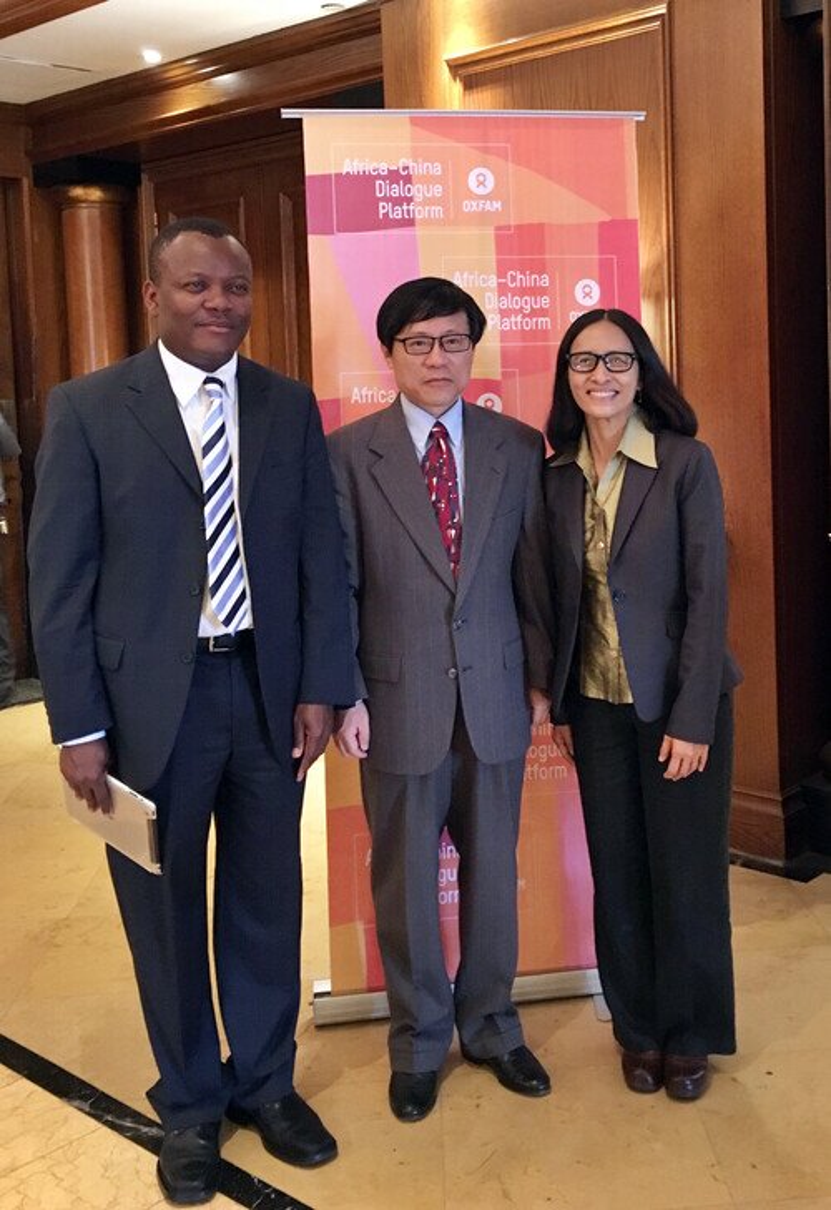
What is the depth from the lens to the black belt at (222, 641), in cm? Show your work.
Edge pixels: (197, 650), (254, 639)
Physical size parallel to the image plane: about 10.0 cm
Size in the image = sqrt((254 - 197)^2 + (650 - 639)^2) = 58 px
Focal length: about 1290 px
Distance from the camera = focal length * physical size / size in the image = 1290 * 10.0 / 58 = 222.4 cm
